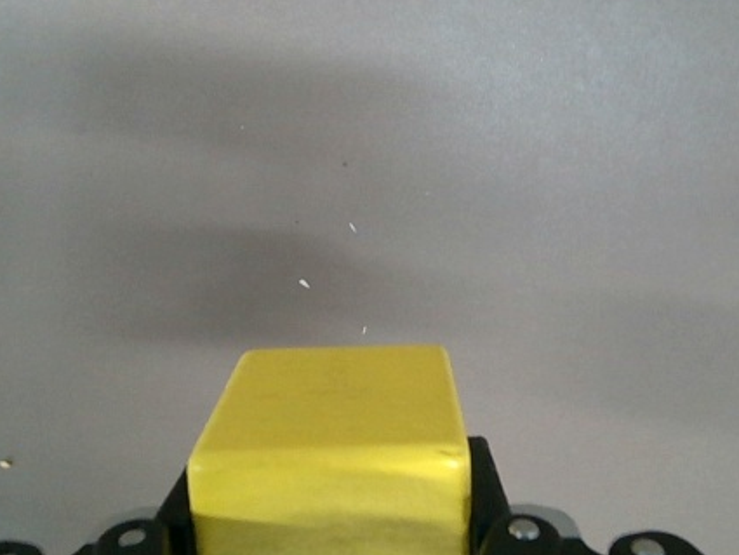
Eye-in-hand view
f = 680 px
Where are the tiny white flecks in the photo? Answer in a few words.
On the grey surface
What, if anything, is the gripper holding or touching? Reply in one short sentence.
The gripper is holding a yellow block.
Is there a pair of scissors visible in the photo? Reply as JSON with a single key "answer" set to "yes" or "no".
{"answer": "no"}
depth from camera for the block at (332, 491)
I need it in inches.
4.7 in
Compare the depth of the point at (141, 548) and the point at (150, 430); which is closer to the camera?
The point at (141, 548)
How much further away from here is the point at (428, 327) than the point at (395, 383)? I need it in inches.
6.5 in
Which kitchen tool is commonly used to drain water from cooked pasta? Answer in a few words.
A colander
